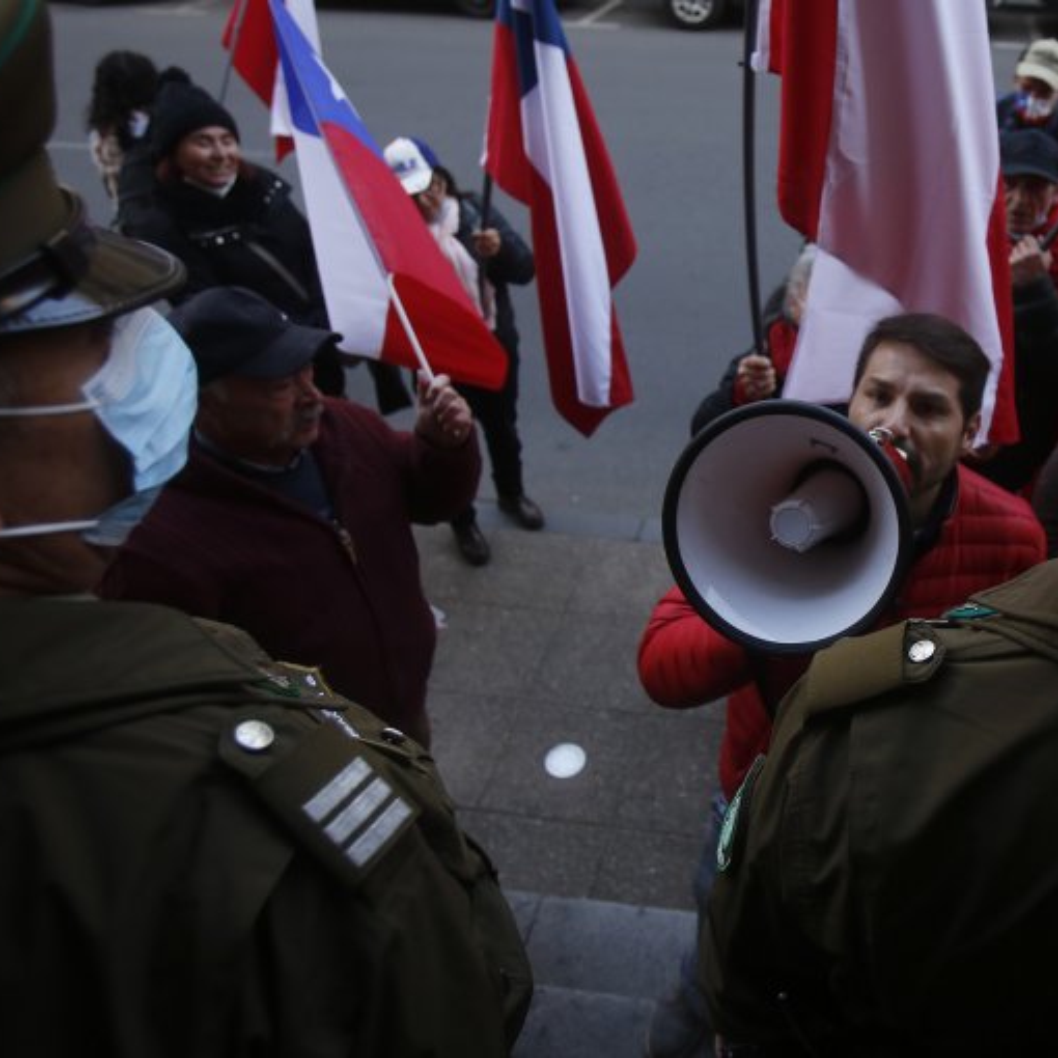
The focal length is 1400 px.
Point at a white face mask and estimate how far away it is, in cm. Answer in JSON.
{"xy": [127, 413], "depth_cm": 76.0}
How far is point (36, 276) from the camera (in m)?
0.70
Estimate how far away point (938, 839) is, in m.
0.75
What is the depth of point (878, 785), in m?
0.77
